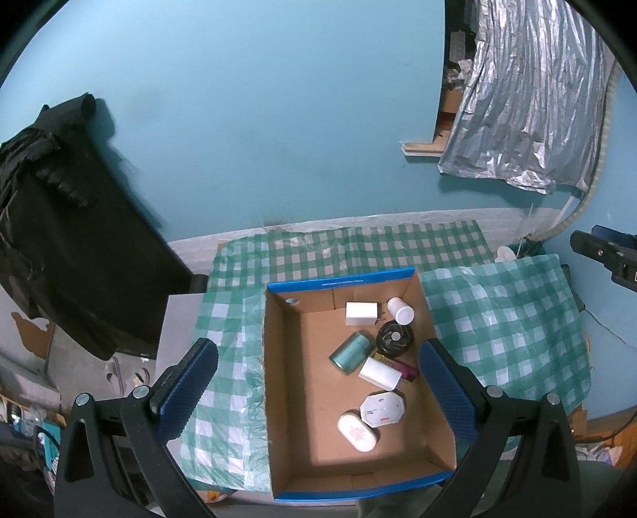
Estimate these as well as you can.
The white cylinder at (378, 373) lies at roughly 329 millimetres from the camera.
Relative to the camera, the white eight-sided case at (382, 408) sits at a depth of 322 millimetres.
The distance between the lens and the white rectangular block at (360, 314) is 386 millimetres.
The estimated depth of the white oval case at (357, 430) from the camera is 302 millimetres.
From the camera's viewpoint, the closer of the spot at pixel (466, 386) and the white bottle at (401, 309) is the spot at pixel (466, 386).
Measured from the camera, the teal can at (351, 353) is 358 millimetres away.
In camera coordinates, the blue wall at (259, 119) has a depth of 586 millimetres.
Depth comparison of the cardboard box at (286, 382) and the spot at pixel (278, 81): the farther is the spot at pixel (278, 81).
